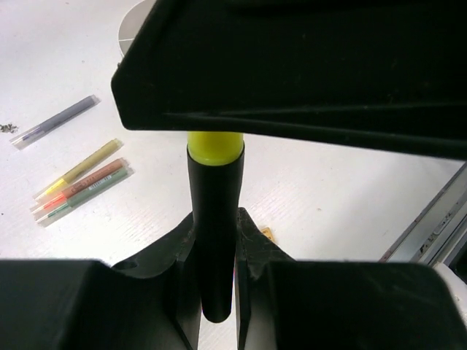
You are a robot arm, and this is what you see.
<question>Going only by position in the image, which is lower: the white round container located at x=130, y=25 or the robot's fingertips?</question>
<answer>the robot's fingertips</answer>
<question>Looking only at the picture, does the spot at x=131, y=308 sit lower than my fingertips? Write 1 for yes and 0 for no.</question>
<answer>1</answer>
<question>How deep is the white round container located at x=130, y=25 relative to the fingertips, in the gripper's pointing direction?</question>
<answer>27.5 cm</answer>
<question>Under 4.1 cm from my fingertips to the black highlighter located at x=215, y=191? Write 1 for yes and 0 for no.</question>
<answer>0</answer>
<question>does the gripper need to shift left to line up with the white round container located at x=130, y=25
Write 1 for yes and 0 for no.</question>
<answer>1</answer>
